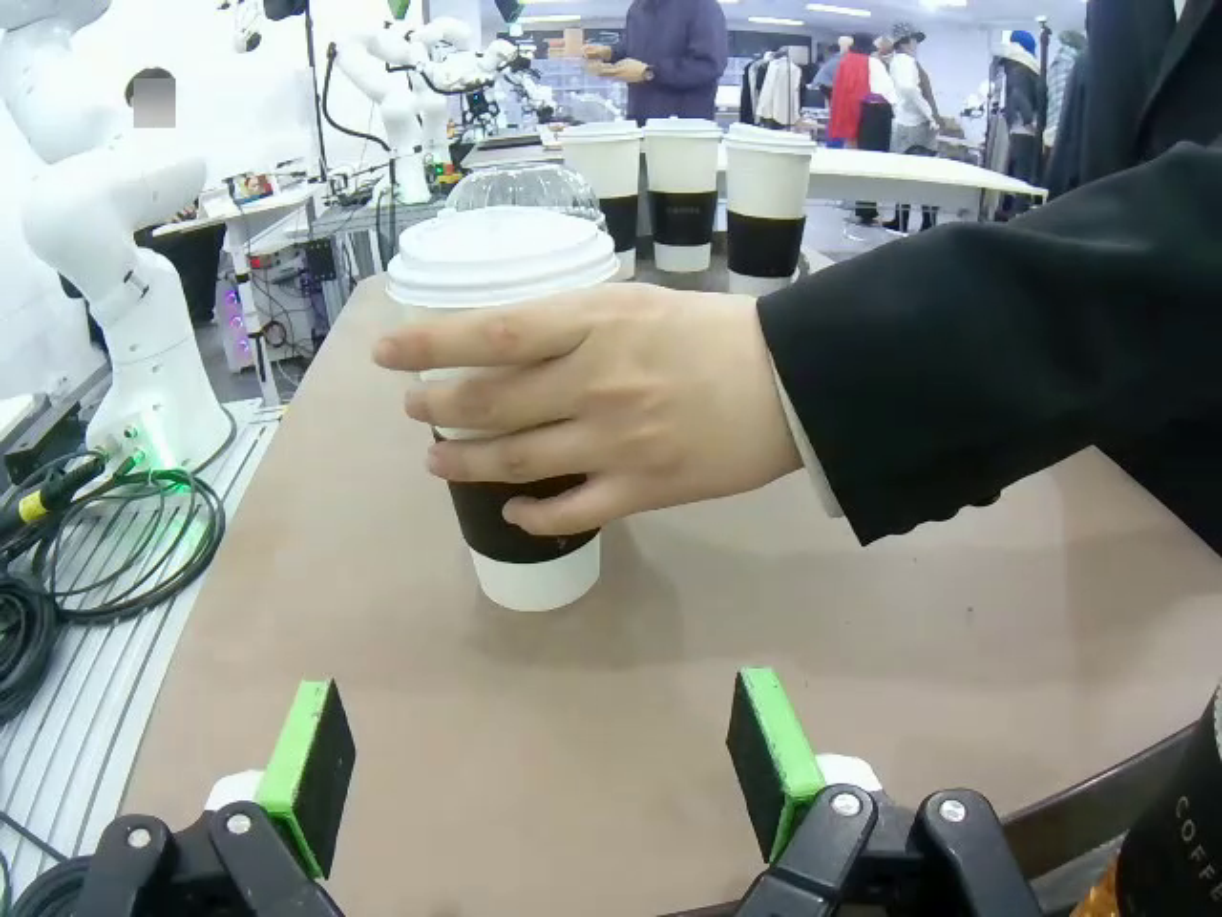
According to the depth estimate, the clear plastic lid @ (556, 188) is 34.7 cm from the camera.
